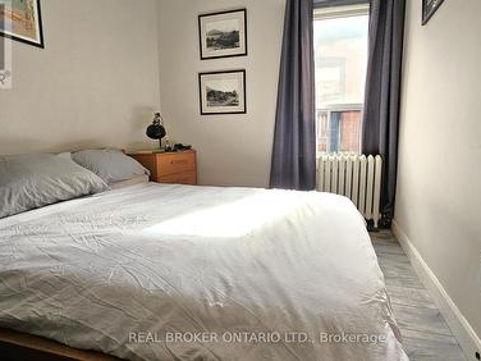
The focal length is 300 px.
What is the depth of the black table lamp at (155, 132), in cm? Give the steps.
Edges: (158, 112), (161, 148)
Actual span ~ 36.0 cm
Span in the image = sqrt((161 - 158)**2 + (148 - 112)**2) = 36 px
Depth = focal length * actual span / span in the image = 300 * 36.0 / 36 = 300.0 cm
